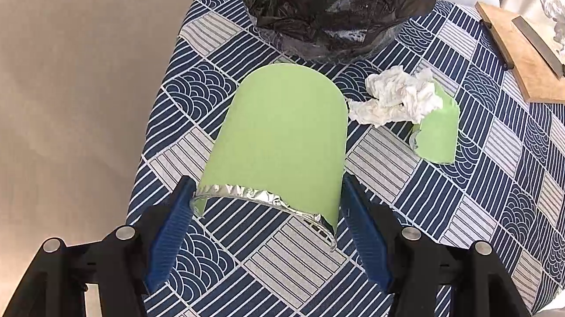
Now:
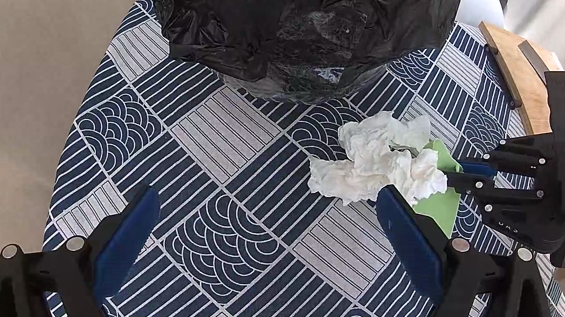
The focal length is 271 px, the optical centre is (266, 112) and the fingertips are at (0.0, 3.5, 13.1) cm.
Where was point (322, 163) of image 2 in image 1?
[356, 104]
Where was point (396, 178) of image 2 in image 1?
[407, 101]
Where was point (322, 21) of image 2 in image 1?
[351, 1]
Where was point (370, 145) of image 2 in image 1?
[388, 85]
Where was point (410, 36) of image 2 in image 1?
[406, 7]
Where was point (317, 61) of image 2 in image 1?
[349, 27]
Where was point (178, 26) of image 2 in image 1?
[261, 6]
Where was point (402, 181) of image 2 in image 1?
[412, 102]
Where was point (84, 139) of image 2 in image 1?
[171, 99]
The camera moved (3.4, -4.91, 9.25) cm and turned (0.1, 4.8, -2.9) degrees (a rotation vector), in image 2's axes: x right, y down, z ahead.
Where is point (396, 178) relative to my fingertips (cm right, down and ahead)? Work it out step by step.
Same point in image 1: (407, 101)
Lens distortion: too large to triangulate
Depth by eye ≈ 17.1 cm
Right of the camera ≈ 9.2 cm
Down from the camera ≈ 4.7 cm
Offset = (right, down, depth) − fingertips = (9.2, 4.7, 17.1) − (0.0, 3.5, 13.1) = (9.2, 1.2, 4.0) cm
If I closed now, would that point be between the fingertips? no
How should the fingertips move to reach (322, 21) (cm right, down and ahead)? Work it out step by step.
Same point in image 1: (351, 1)
Lens distortion: too large to triangulate
Depth by eye ≈ 13.8 cm
Right of the camera ≈ 3.0 cm
Down from the camera ≈ -4.9 cm
Offset = (right, down, depth) − fingertips = (3.0, -4.9, 13.8) − (0.0, 3.5, 13.1) = (3.0, -8.4, 0.7) cm
If I closed now, would that point be between the fingertips? no
